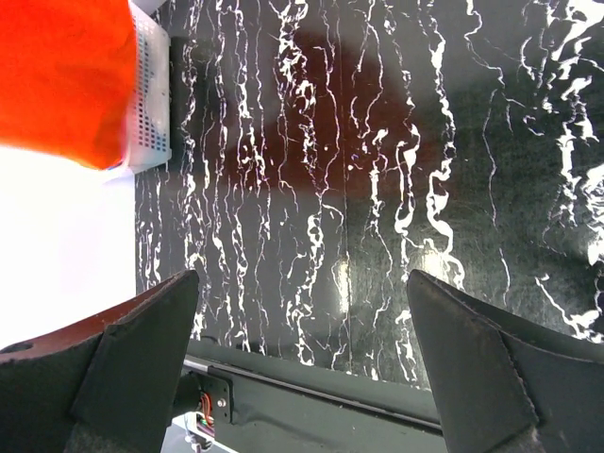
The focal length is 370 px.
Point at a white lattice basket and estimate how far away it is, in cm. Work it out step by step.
Position in the image: (152, 94)
Edges: (147, 169), (152, 19)
Apparent span = √((152 − 147)² + (169 − 19)²) = 150 px
True span ≈ 29.3 cm
Depth = focal length × true span / apparent span = 370 × 29.3 / 150 = 72.3 cm
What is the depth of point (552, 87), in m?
0.323
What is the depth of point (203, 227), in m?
0.669
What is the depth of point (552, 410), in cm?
6.4
